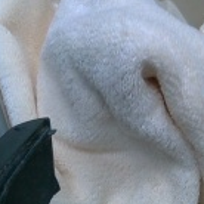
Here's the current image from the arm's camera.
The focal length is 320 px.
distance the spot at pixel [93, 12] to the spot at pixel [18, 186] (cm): 12.7
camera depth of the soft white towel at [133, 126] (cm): 14.8
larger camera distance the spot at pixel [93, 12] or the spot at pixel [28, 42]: spot at pixel [28, 42]
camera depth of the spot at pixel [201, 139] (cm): 14.9
